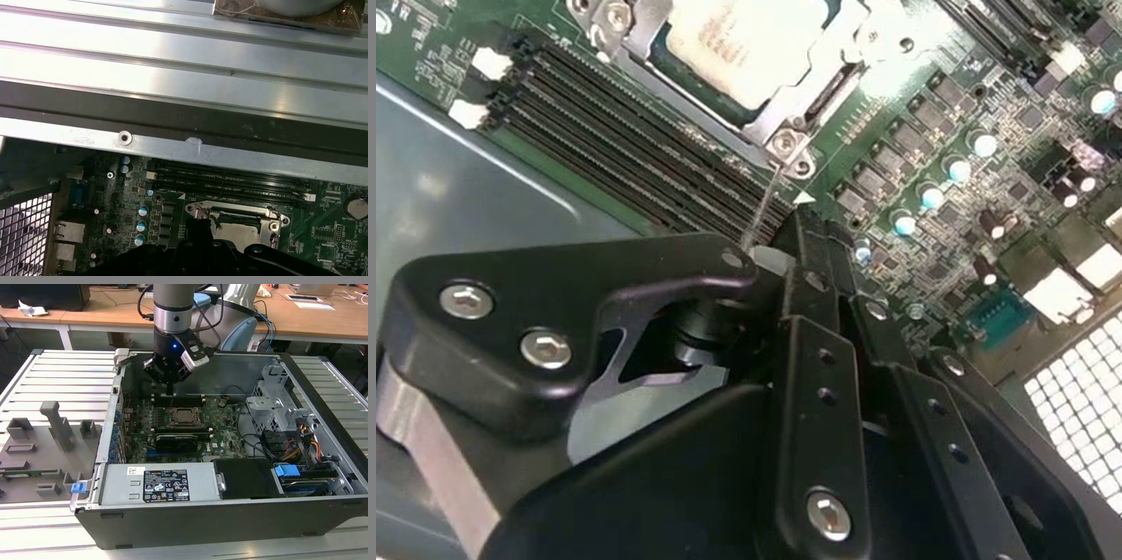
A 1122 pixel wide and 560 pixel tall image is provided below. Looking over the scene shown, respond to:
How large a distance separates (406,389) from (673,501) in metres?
0.036

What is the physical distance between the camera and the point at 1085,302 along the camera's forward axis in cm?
20.2

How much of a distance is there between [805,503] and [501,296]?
4.7 cm

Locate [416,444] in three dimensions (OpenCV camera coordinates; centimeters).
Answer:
(-4.3, 2.1, 7.2)

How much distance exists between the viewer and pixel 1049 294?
0.662ft

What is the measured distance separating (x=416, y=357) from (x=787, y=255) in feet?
0.276

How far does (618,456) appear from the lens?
6.6 centimetres

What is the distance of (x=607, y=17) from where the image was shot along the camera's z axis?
0.180m

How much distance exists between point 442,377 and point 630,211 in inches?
6.29

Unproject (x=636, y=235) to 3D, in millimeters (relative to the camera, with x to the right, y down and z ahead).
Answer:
(-45, -19, 228)

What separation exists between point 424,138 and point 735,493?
182 mm

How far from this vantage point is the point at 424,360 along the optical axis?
0.220 ft

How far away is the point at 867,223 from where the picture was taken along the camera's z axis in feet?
0.726

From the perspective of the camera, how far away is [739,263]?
11.1cm

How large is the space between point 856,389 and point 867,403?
0.051 ft

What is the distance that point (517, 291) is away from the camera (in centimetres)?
7.7

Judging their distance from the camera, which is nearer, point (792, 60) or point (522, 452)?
point (522, 452)

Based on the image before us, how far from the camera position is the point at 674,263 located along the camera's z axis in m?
0.100

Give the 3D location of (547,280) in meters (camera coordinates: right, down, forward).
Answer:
(-0.029, 0.000, 0.081)

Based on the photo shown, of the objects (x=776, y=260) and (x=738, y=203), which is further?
(x=738, y=203)

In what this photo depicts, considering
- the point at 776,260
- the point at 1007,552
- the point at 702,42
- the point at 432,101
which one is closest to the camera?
the point at 1007,552

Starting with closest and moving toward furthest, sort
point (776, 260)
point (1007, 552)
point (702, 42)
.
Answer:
point (1007, 552) < point (776, 260) < point (702, 42)

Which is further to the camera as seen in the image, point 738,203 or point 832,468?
point 738,203
